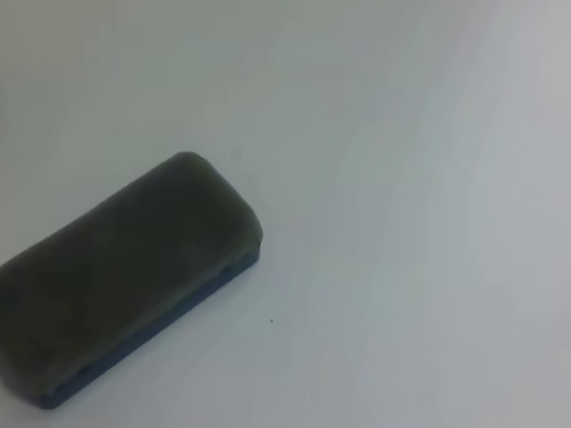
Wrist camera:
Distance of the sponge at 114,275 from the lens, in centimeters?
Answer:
32.2 cm
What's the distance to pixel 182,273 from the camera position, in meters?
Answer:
0.322 m
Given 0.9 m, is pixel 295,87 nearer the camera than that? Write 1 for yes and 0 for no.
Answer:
1
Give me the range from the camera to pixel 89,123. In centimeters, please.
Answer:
37.2 cm
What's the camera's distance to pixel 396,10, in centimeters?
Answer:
41.1 cm
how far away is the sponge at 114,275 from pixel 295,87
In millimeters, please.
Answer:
116 mm
